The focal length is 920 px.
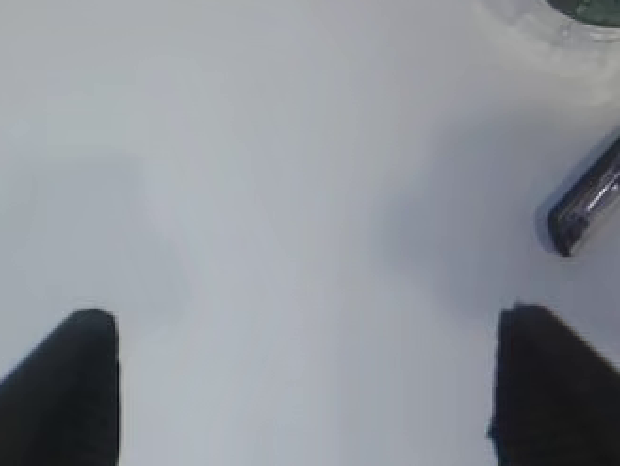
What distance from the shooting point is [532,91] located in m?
0.300

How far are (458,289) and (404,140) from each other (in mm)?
50

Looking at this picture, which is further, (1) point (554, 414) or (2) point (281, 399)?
(2) point (281, 399)

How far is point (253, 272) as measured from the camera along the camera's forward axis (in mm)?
292

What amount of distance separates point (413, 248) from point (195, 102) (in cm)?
8.5

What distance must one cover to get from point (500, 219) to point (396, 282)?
0.038m

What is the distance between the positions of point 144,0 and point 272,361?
12.7cm

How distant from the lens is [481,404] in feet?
0.932

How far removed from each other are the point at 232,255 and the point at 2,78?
98 millimetres

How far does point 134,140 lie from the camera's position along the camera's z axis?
0.300 metres

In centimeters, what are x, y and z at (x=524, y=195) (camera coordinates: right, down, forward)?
(6.8, -1.2, 29.4)

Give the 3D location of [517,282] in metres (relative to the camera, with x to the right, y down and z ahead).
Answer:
(0.064, 0.015, 0.290)

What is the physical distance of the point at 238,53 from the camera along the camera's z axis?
11.98 inches

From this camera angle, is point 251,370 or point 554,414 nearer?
point 554,414

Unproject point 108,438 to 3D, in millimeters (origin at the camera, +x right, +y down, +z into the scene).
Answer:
(-24, 25, 116)

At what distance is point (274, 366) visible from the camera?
28.7 centimetres

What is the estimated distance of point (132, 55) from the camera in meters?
0.305

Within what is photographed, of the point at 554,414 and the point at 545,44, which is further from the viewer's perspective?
the point at 545,44

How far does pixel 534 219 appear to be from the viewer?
29.3 cm

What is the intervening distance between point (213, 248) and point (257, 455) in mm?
63

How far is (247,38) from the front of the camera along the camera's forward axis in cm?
30.5
